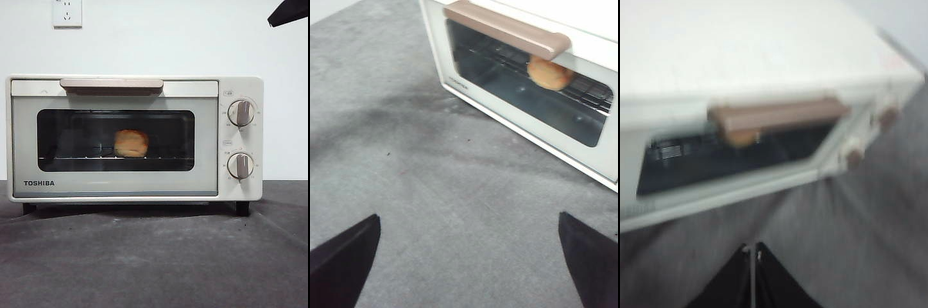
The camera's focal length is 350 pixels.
> In its own camera frame, must the tool tip rise or drop to point straight at the oven seen at [732, 54]?
Camera frame says up.
> Along the approach axis only, how far from the fingertips to the oven seen at [732, 54]?
18.1 cm in the pointing direction.
> Does the oven seen at [732, 54] appear on the left or right relative to the tool tip?
Pretty sure it's left.
